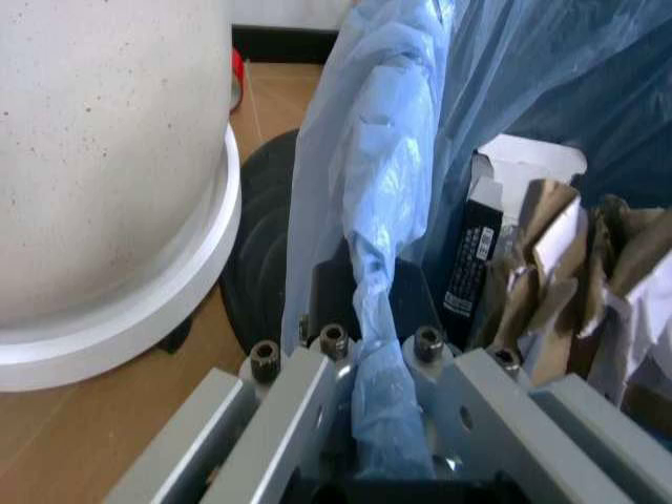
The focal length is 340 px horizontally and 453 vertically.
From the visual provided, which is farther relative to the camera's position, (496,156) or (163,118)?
(163,118)

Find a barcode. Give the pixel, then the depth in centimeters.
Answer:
(484, 243), 18.3 centimeters

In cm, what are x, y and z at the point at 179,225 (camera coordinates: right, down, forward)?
(-15.1, -2.3, 32.7)

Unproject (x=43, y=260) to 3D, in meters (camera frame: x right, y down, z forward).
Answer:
(-0.204, 0.002, 0.233)

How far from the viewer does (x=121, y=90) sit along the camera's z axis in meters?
0.213

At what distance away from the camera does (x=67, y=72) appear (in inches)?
7.33

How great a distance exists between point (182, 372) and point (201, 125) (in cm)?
25.7

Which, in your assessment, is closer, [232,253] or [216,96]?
[216,96]

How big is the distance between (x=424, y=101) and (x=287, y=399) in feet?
0.277

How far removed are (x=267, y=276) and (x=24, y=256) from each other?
0.261 m

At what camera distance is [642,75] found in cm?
15.5

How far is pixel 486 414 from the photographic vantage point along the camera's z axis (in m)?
0.074

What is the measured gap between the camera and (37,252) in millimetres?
226

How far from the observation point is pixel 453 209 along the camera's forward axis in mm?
195

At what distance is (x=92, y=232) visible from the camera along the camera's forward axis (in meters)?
0.246

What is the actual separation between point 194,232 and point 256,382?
313mm

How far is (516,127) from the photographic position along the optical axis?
0.586 feet

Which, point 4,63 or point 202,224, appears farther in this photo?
point 202,224

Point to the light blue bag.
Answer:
(378, 242)
